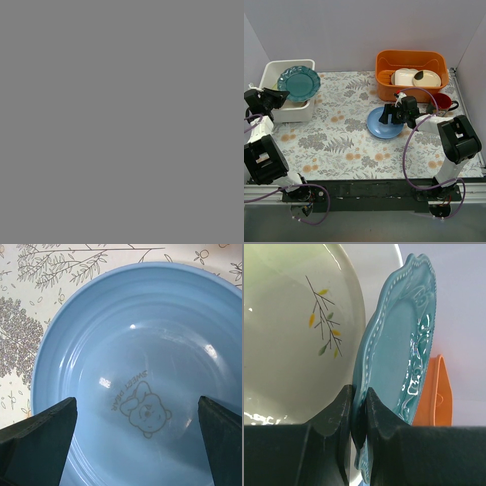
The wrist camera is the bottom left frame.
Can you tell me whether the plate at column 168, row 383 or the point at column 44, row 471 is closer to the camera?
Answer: point at column 44, row 471
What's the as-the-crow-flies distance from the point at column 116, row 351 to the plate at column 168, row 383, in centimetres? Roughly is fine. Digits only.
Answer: 5
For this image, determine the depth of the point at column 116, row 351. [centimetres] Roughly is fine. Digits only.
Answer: 18
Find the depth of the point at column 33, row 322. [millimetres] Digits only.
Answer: 239
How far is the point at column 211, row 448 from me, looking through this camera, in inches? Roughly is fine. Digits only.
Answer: 5
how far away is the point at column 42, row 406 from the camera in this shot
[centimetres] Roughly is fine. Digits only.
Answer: 20
